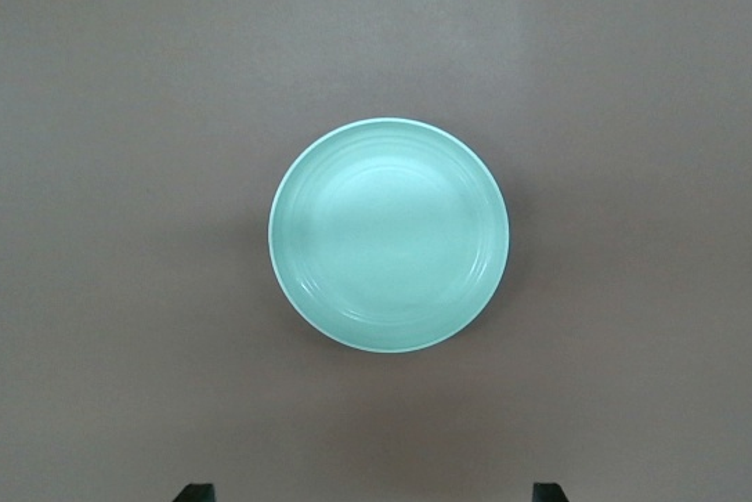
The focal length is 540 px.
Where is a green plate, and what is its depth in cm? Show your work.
Position in the image: (391, 224)
Opposite edges: (268, 235), (508, 235)
Size in pixels = 508 − 268 = 240 px
Physical size ≈ 19.7 cm
Depth = focal length × physical size ÷ size in pixels = 540 × 19.7 ÷ 240 = 44.3 cm
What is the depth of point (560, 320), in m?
0.496
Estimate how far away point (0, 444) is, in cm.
51.4
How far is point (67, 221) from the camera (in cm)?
45.1
